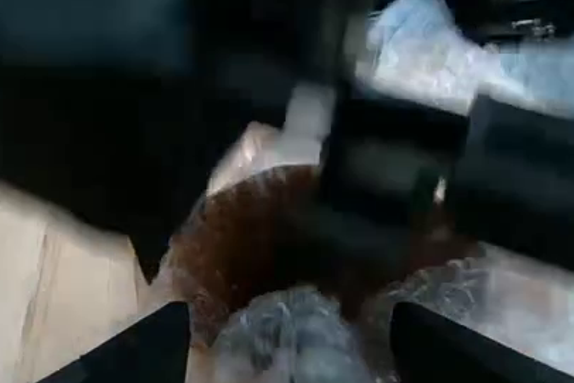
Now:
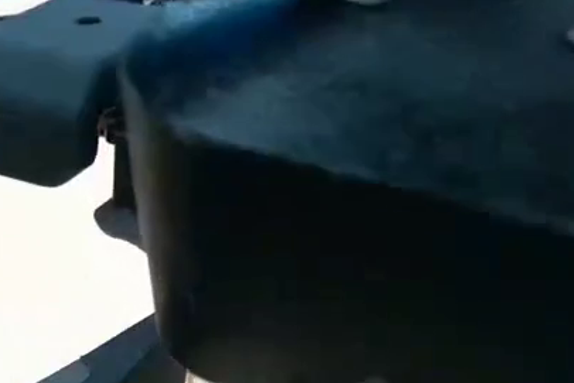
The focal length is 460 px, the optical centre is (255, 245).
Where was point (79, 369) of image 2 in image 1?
on the gripper
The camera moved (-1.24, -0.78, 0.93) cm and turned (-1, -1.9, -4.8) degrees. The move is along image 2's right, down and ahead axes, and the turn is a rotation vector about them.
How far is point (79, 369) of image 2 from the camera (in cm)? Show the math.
Same point in image 1: it moves with the camera, so can't triangulate
Depth ≈ 7.1 cm
